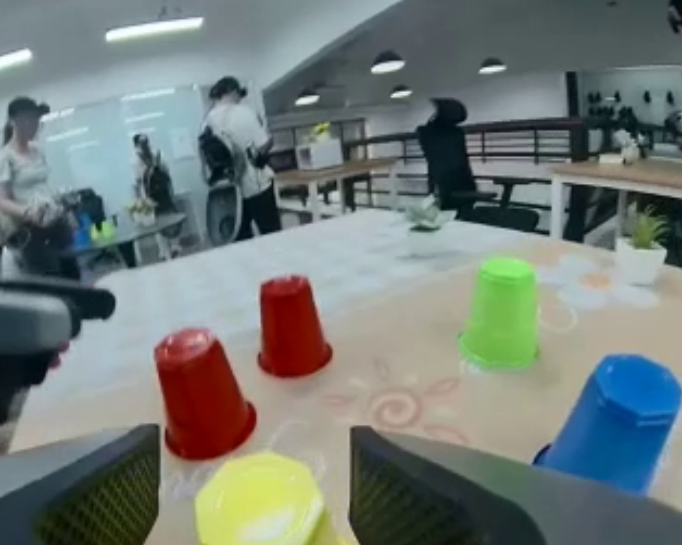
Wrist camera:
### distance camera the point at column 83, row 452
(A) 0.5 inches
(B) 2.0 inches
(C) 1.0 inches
(B)

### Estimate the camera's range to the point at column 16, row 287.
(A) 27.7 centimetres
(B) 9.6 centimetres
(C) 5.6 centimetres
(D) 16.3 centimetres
(D)

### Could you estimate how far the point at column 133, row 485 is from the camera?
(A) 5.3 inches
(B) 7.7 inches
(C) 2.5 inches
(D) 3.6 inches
(C)

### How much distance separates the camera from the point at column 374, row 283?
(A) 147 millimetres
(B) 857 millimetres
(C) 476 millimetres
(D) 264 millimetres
(C)

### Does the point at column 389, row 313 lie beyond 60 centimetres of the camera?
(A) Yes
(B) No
(B)

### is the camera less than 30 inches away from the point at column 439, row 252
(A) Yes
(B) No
(A)

